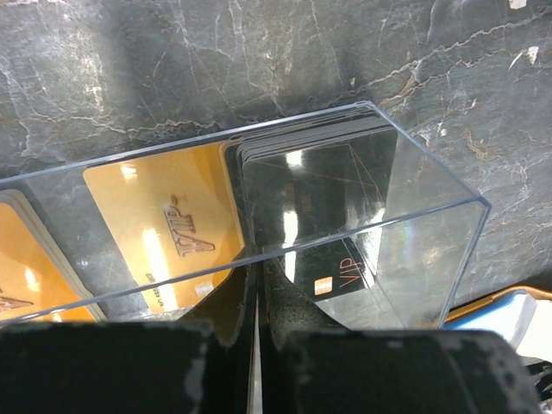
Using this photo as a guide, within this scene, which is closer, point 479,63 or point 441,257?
point 479,63

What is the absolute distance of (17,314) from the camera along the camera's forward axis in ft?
0.468

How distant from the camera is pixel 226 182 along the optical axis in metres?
0.139

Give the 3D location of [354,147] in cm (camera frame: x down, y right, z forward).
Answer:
(-2.2, 2.9, 14.0)

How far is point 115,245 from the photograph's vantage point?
14.5 cm

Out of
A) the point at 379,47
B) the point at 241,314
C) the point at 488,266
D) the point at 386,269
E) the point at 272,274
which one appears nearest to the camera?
the point at 241,314

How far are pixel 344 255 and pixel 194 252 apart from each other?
0.225 ft

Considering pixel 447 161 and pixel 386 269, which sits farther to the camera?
pixel 386 269

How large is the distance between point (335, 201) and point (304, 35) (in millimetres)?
59

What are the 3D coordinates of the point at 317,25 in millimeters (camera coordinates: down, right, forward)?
(-58, 13, 120)

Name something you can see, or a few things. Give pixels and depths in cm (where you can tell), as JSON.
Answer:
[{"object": "gold cards", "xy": [159, 224], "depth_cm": 14.4}, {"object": "clear open-topped box", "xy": [430, 228]}]

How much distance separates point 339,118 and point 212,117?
4.7 cm

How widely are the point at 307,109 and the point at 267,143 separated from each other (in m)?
0.020

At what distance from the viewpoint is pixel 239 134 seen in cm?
13.6

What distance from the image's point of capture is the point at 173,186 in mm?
138

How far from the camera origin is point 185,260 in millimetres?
154

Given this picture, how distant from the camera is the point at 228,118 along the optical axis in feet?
0.432

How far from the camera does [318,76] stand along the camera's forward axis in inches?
5.14
